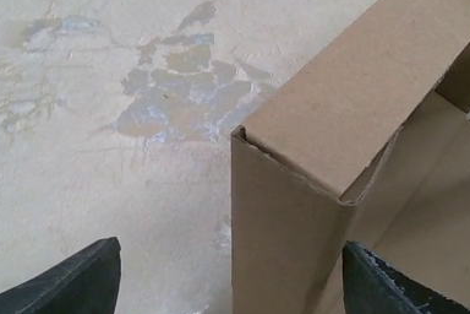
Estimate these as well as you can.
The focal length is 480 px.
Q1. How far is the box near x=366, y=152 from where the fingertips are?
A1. 0.058 m

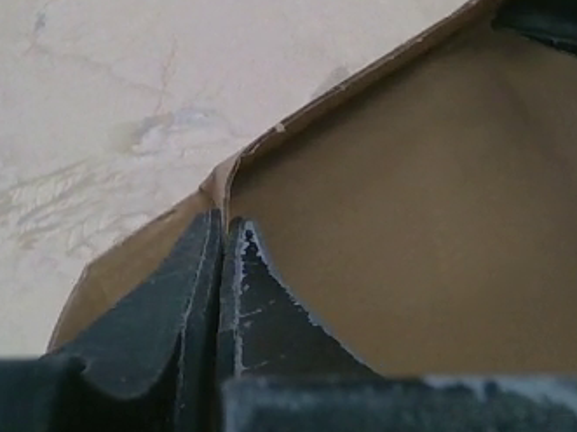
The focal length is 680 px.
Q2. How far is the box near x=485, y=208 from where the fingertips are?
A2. 0.092 m

